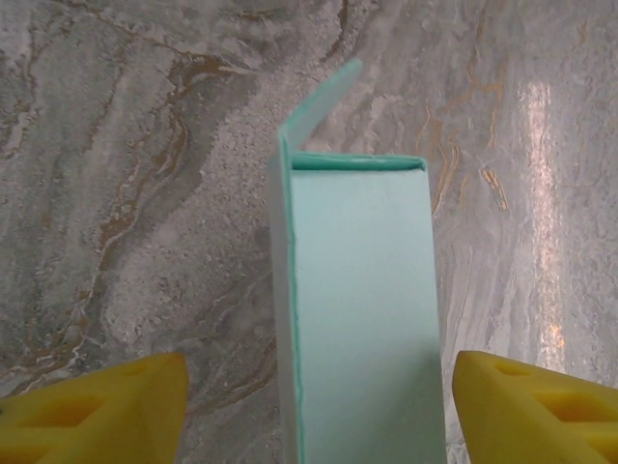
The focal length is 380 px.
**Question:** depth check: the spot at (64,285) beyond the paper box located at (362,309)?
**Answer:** yes

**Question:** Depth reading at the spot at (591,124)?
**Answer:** roughly 7.5 inches

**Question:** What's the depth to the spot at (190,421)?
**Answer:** roughly 8.1 inches

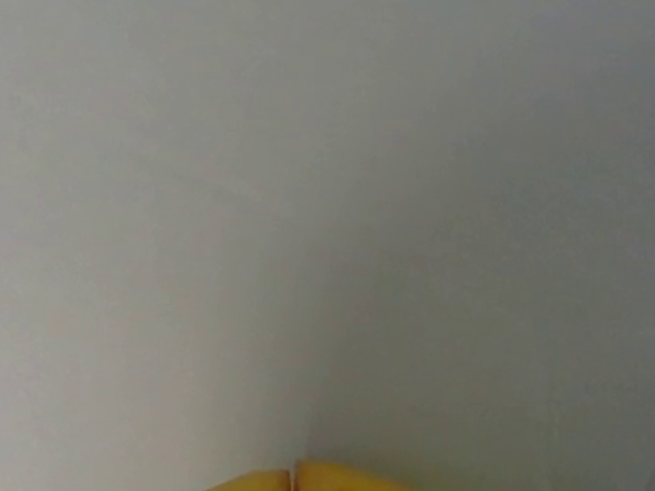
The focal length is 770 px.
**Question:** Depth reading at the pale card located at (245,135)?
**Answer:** roughly 3.8 inches

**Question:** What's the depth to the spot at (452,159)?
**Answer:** roughly 3.6 inches

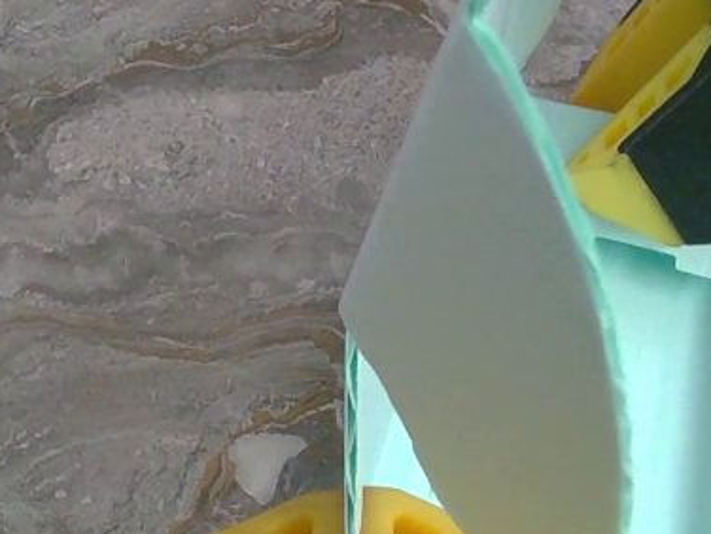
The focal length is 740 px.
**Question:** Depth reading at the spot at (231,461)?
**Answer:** roughly 8.1 inches

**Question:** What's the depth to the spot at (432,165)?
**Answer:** roughly 2.5 inches

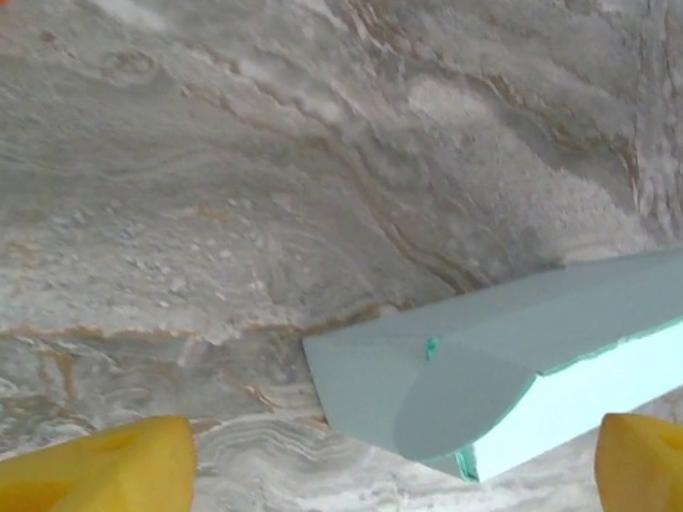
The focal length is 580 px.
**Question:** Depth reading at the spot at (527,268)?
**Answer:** roughly 12.0 inches

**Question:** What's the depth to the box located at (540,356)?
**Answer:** roughly 5.6 inches

